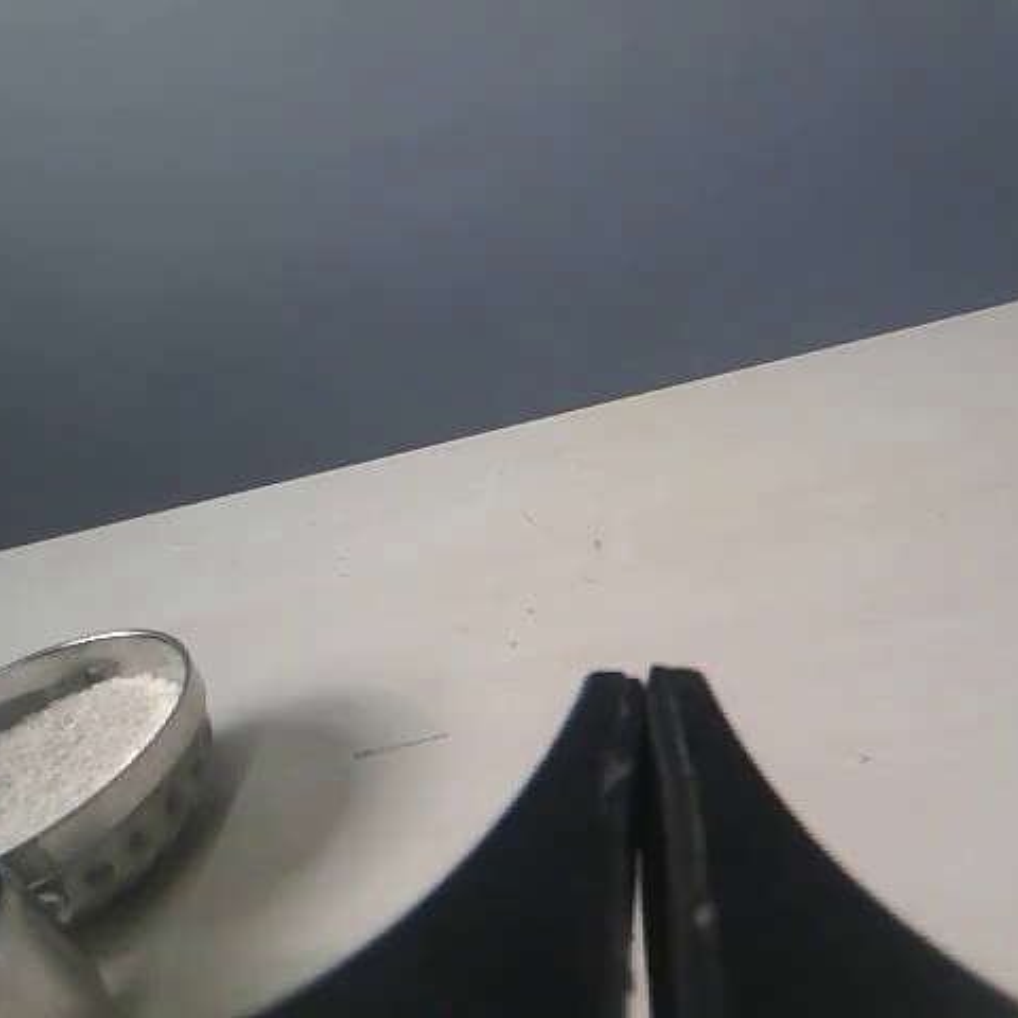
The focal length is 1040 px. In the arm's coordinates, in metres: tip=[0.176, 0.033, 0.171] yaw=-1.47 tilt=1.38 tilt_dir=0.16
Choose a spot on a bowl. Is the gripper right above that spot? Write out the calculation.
Bowl: pixel (126, 815)
Going straight down, the gripper lands: below the image
Gap right in the image ~ -0.236 m
Gap up in the image ~ 0.170 m
Image right, in the arm's axes = (cos(yaw), sin(yaw)) = (cos(-1.47), sin(-1.47)) = (0.101, -0.995)
Image up, in the arm's axes = (-sin(yaw), cos(yaw)) = (0.995, 0.101)
Move = gap right * image right + gap up * image up = -0.236 * (0.101, -0.995) + 0.170 * (0.995, 0.101) = (0.145, 0.252) m
New position = tip + move = (0.176, 0.033) + (0.145, 0.252) = (0.321, 0.285) m
Distance to move = sqrt(0.145**2 + 0.252**2) = 0.291 m
Lined up (within 0.02 m)? 0.291 >= 0.02, so no
